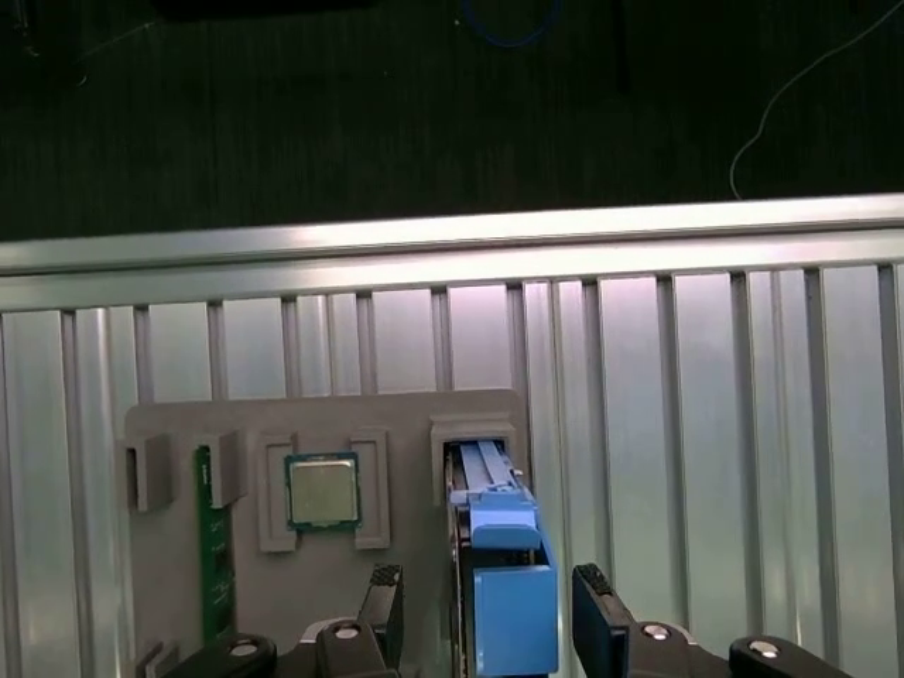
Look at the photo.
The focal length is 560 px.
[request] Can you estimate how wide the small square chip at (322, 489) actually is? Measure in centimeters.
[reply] 3.5 cm
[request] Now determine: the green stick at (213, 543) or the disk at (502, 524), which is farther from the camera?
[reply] The green stick
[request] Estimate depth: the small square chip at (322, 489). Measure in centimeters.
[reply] 27.3 cm
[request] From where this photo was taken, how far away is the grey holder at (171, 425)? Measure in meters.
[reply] 0.285 m
